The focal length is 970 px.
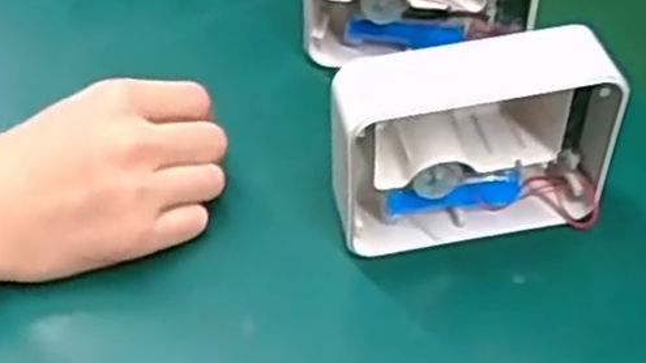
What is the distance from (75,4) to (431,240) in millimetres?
298

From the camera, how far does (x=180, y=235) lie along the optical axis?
48.1 cm

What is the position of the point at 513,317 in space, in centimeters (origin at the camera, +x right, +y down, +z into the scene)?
(8.9, 6.4, 46.4)

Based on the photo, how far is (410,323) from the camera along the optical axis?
0.460m

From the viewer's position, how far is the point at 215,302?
0.468 meters

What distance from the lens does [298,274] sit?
0.475 m

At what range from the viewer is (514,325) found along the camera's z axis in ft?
1.509

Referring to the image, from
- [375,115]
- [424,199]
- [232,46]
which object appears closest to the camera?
[375,115]

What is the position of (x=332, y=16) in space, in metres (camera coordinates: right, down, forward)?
(0.005, -0.100, 0.589)

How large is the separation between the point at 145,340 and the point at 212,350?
1.31 inches

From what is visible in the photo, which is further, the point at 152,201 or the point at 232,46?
the point at 232,46

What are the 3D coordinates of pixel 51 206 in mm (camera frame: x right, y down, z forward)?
(-129, 12, 454)

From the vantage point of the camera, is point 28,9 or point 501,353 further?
point 28,9

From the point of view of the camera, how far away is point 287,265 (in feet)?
1.574

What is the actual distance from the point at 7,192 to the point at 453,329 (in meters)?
0.220

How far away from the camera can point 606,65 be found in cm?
43.9

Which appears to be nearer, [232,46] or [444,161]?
[444,161]

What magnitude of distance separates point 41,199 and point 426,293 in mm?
190

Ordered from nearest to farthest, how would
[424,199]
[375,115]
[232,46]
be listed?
[375,115] < [424,199] < [232,46]

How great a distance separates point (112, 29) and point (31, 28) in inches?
2.11

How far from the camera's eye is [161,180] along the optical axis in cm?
46.6

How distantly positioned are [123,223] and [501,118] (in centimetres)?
19.0

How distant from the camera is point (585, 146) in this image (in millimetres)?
499
